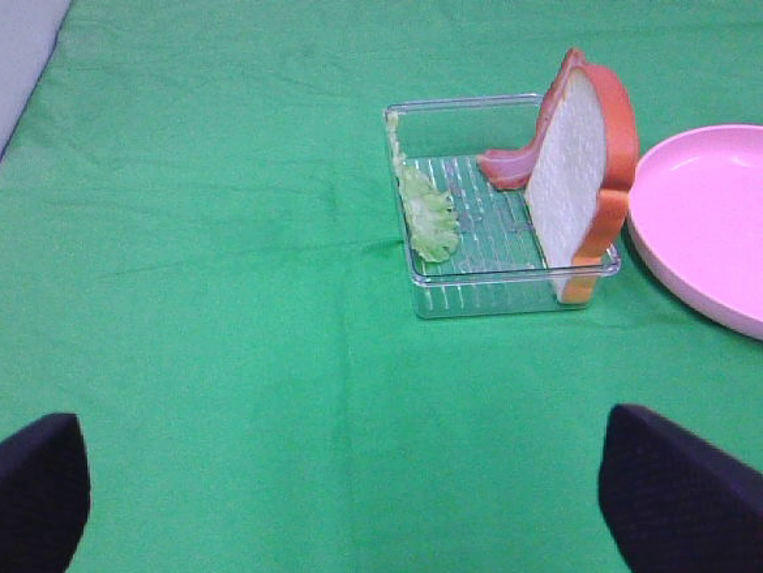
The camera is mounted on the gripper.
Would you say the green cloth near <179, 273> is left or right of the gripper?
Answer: Left.
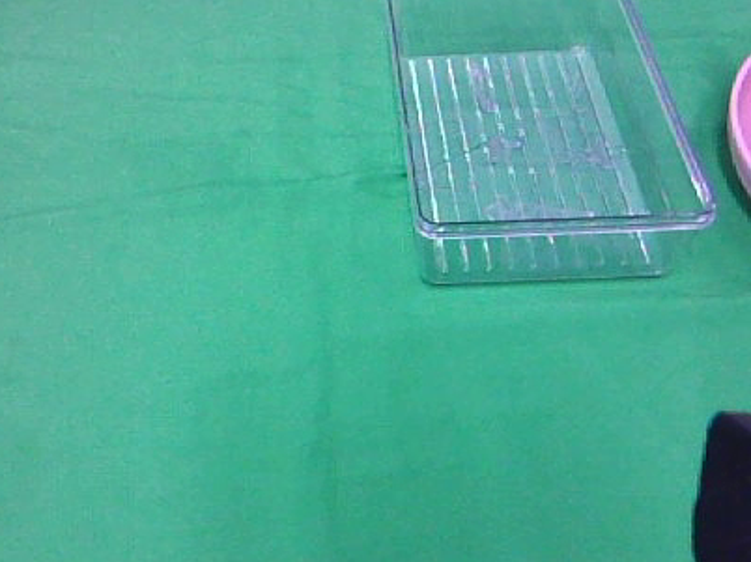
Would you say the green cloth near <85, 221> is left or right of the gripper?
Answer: Left.
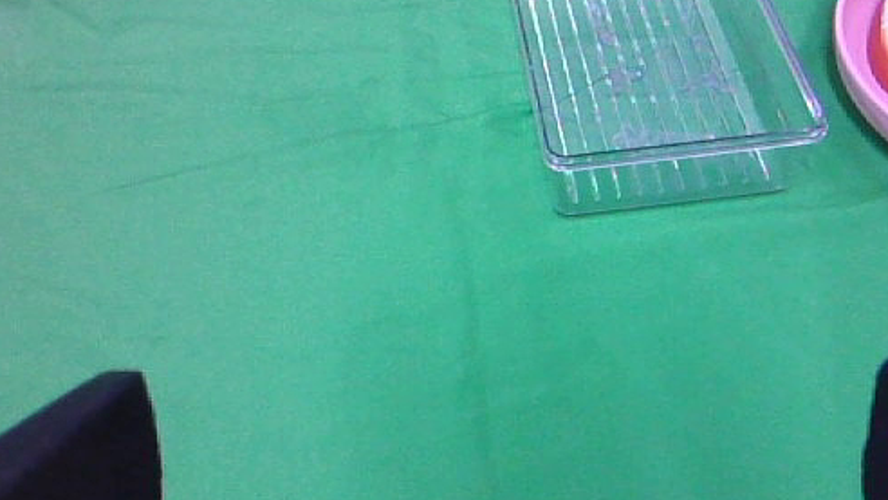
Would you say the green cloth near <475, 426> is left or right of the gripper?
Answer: Left.
